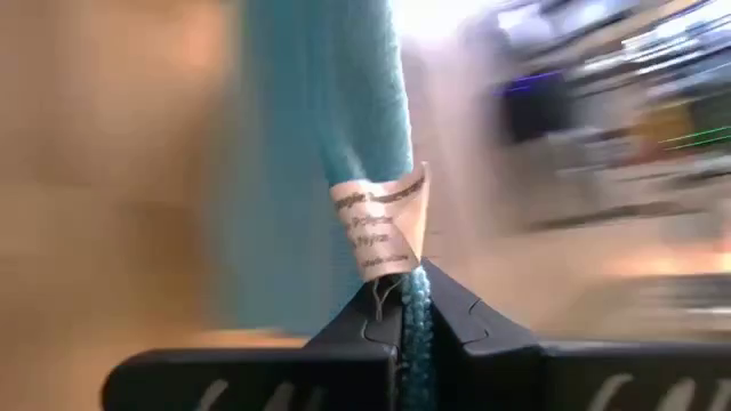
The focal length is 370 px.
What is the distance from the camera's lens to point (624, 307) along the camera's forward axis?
2751 mm

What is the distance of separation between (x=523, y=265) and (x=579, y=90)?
1.549 meters

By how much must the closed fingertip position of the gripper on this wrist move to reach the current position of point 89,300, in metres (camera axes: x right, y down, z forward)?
(-0.249, 0.061, 0.202)

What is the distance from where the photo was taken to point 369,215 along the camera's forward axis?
9.0 centimetres

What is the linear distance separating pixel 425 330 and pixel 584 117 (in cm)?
344.1

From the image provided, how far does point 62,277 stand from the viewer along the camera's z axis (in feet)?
0.992

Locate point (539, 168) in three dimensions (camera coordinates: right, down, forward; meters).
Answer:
(1.336, -0.305, 2.936)

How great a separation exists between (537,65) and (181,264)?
10.948 feet

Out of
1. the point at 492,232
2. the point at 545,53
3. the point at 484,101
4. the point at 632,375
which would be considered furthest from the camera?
the point at 545,53

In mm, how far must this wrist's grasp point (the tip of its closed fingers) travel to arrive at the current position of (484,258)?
2216

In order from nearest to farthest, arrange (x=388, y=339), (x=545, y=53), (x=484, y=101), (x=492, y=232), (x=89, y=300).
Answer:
1. (x=388, y=339)
2. (x=89, y=300)
3. (x=492, y=232)
4. (x=484, y=101)
5. (x=545, y=53)

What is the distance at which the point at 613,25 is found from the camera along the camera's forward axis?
9.317ft

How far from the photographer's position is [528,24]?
9.965ft

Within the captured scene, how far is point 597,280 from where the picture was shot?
2.960 metres

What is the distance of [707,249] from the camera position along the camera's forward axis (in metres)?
2.976

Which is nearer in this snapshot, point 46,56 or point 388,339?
point 388,339

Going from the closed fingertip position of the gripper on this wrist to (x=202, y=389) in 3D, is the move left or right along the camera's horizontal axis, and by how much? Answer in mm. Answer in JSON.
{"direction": "left", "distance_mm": 27}

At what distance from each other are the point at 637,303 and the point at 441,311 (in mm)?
3425

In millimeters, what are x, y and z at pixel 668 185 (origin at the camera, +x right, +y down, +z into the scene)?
(2443, -175, 3016)

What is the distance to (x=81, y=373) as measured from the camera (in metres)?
0.297

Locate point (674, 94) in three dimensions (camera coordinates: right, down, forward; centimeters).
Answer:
(231.1, -85.9, 280.0)

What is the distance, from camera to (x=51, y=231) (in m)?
0.305

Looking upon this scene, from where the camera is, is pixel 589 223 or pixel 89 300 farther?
pixel 589 223

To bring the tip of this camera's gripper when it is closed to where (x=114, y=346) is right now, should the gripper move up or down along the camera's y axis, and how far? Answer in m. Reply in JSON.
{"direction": "down", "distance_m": 0.101}

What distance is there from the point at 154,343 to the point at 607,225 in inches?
143.57

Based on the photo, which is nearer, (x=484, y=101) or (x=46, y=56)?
(x=46, y=56)

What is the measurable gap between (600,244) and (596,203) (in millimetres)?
350
